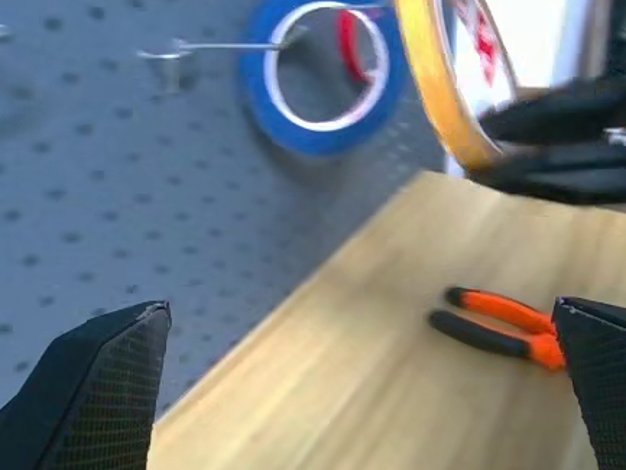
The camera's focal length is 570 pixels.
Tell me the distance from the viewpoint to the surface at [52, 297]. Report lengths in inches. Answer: 10.9 inches
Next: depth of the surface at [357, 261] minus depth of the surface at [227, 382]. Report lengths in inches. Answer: 4.9 inches
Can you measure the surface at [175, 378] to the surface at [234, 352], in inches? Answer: 2.3 inches
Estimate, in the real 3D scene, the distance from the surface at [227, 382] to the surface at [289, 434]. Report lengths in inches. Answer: 2.4 inches
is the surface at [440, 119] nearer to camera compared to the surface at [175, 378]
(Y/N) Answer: Y
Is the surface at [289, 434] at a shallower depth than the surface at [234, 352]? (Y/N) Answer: Y
